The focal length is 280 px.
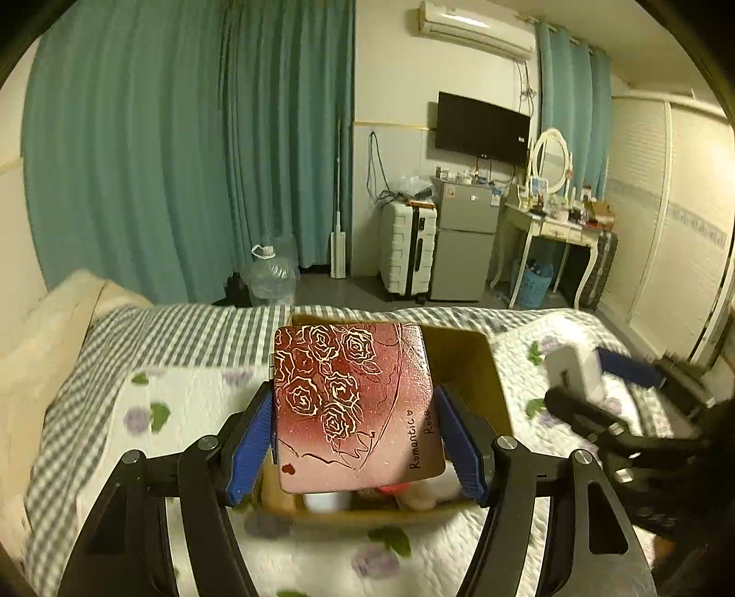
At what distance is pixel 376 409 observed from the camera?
10.6cm

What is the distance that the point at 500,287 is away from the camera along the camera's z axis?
201.6cm

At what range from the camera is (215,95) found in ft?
4.225

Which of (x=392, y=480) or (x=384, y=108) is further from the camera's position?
(x=384, y=108)

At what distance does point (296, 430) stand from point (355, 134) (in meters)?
2.012

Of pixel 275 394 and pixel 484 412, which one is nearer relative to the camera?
pixel 275 394

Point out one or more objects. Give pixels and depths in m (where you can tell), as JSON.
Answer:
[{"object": "small fridge", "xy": [464, 247], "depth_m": 1.669}, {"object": "checked sheet", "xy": [161, 330], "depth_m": 0.400}, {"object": "open cardboard box", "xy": [483, 368], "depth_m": 0.296}, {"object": "red rose-patterned tin", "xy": [353, 404], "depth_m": 0.106}, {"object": "dressing table", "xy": [551, 224], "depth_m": 1.451}, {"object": "water jug", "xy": [269, 276]}]

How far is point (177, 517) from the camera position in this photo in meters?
0.185

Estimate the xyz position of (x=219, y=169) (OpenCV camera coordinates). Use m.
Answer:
(-0.952, -1.008, 1.605)

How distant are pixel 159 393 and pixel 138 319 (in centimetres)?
24.1

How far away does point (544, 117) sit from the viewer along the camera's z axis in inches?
54.89

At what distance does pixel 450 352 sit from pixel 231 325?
1.101 ft

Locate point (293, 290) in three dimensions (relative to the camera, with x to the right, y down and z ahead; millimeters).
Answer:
(-366, -138, 1589)

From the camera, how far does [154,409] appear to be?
274 mm

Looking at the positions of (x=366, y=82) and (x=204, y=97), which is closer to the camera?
(x=204, y=97)

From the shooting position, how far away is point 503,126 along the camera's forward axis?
4.852ft

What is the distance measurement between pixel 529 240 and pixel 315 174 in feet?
5.034

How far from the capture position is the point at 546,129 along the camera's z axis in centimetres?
142.3
